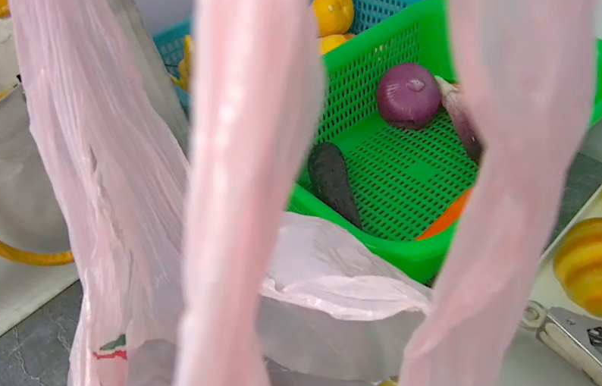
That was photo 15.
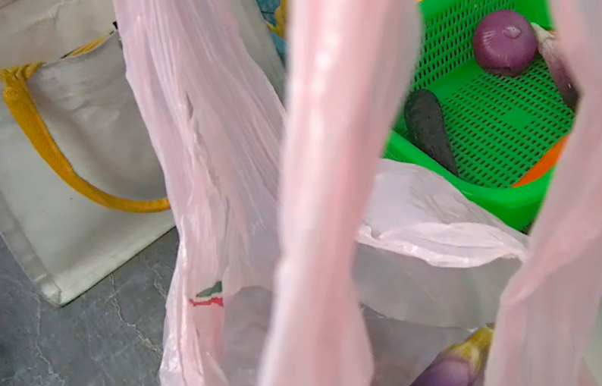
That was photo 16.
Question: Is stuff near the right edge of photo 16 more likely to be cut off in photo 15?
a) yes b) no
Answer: b

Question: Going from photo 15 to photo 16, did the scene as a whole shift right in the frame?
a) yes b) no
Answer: a

